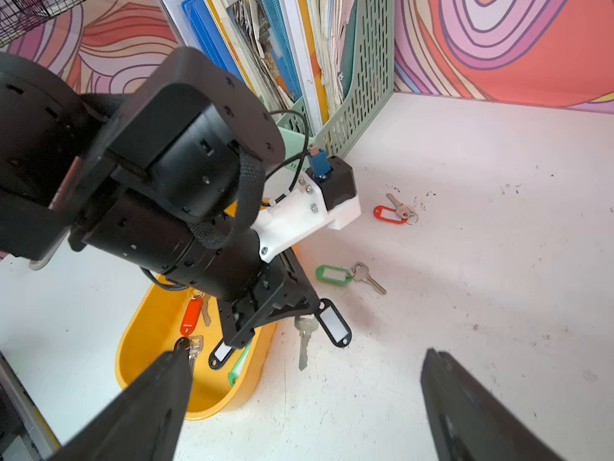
Prompt: Which lateral direction in the image, right or left, should the shallow yellow plastic storage box at (x=150, y=336) be shifted to align with the gripper?
Response: right

Prompt: To get to the red-tagged key at (x=387, y=214), must the shallow yellow plastic storage box at (x=150, y=336) move right or left in the picture?
Response: right

Prompt: in the photo, does the red-tagged key at (x=387, y=214) have to go down or up to get to the shallow yellow plastic storage box at (x=150, y=336)?
Response: down

Prompt: Would the gripper fingertips undershoot the red-tagged key at (x=387, y=214) given a forward move of 80 cm? Write 1 for yes and 0 for no.
Response: 0

